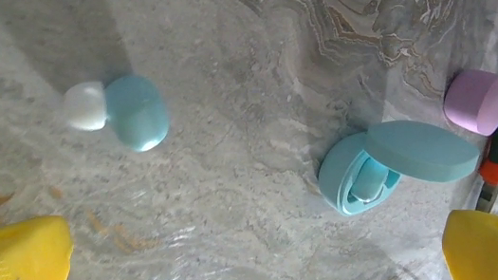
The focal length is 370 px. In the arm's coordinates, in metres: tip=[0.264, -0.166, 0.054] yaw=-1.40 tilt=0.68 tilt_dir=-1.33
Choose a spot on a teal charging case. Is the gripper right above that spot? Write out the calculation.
Teal charging case: pixel (361, 171)
Where the gripper would land: (172, 159)
Error right in the image ≈ 0.084 m
Error up in the image ≈ -0.032 m
Image right, in the arm's axes = (cos(yaw), sin(yaw)) = (cos(-1.40), sin(-1.40)) = (0.170, -0.985)
Image up, in the arm's axes = (-sin(yaw), cos(yaw)) = (0.985, 0.170)
Move = error right × image right + error up × image up = 0.084 × (0.170, -0.985) + (-0.032) × (0.985, 0.170) = (-0.017, -0.088) m
Goal = tip + move = (0.264, -0.166) + (-0.017, -0.088) = (0.247, -0.254) m
Length of the move = √((-0.017)² + (-0.088)²) = 0.090 m
Lined up (within 0.02 m)? 0.090 ≥ 0.02, so no
